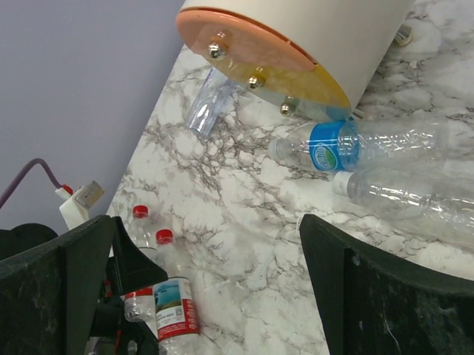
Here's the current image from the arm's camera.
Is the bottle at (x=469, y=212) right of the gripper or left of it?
right
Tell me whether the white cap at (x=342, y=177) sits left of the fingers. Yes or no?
no
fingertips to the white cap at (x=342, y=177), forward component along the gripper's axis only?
16.8 cm
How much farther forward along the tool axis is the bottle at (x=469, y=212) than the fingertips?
10.0 cm
